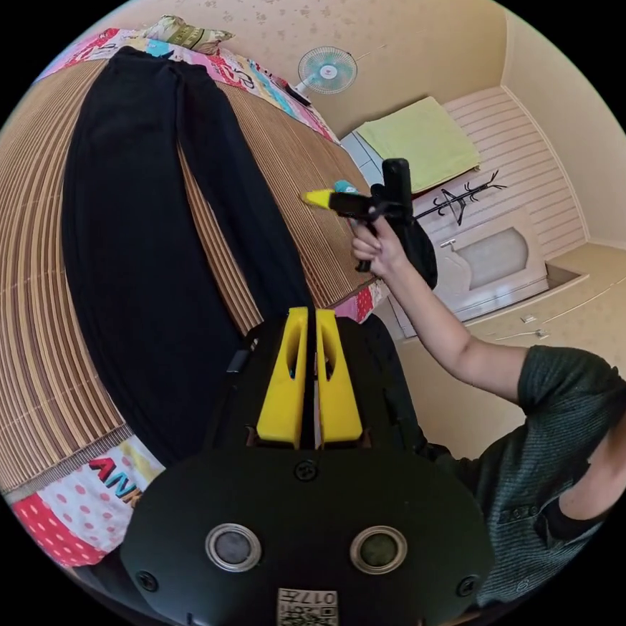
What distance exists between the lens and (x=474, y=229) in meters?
1.75

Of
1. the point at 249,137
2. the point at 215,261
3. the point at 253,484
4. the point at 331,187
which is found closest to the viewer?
the point at 253,484

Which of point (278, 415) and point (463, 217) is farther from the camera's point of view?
point (463, 217)

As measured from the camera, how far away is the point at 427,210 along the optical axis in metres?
1.88

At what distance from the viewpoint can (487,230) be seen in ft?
5.48

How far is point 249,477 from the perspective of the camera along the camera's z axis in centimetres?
4.3

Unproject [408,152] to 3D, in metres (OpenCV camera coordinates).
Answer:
(0.920, -1.549, 1.464)

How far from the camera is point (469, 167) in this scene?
134.1cm

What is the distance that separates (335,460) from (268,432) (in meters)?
0.03

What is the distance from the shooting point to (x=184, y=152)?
0.663ft

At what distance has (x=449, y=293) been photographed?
88.75 inches

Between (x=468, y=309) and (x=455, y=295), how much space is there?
27.2 centimetres

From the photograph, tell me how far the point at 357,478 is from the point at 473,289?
2886 millimetres

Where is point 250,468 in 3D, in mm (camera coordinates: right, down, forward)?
(-18, 43, 45)

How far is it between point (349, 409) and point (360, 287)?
456 mm

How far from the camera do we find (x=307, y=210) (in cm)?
43.6

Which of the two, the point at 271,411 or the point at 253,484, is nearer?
the point at 253,484

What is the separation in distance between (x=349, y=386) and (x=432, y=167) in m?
2.31

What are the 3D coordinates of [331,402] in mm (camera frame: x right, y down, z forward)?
(7, 33, 70)

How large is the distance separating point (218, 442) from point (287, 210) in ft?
1.36

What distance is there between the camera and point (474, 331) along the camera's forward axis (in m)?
1.39

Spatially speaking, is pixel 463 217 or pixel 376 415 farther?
pixel 463 217

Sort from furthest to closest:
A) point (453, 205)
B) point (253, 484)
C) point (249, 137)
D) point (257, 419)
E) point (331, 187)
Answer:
1. point (453, 205)
2. point (331, 187)
3. point (249, 137)
4. point (257, 419)
5. point (253, 484)
